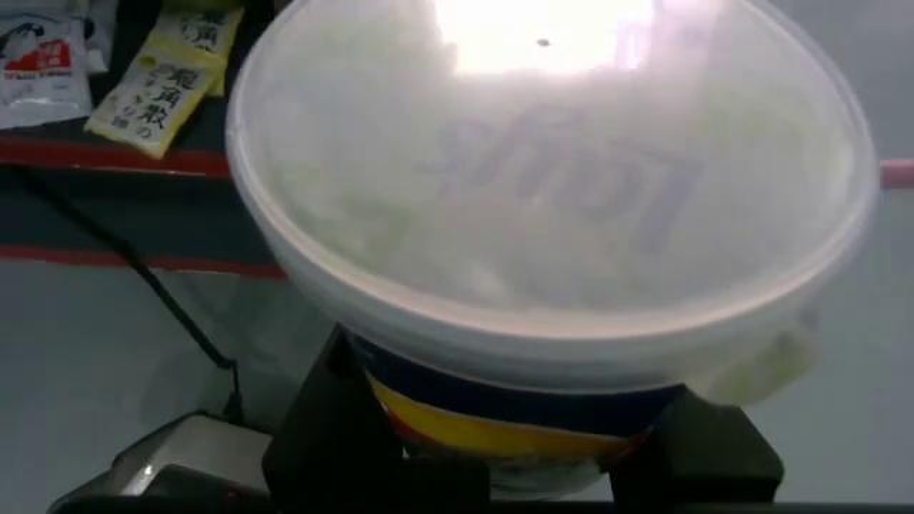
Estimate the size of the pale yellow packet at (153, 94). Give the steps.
Physical size ≈ 18.5 cm
Edges: (121, 142), (187, 47)
Size in the image = √((187 - 121)² + (142 - 47)²) = 116 px
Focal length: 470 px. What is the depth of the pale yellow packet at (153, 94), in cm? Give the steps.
Distance = focal length · physical size / size in the image = 470 · 18.5 / 116 = 75.0 cm
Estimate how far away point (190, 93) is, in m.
0.720
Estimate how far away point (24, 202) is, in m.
1.078
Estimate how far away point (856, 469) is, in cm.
99.6
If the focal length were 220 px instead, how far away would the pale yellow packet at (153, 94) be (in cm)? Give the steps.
Distance = focal length · physical size / size in the image = 220 · 18.5 / 116 = 35.1 cm
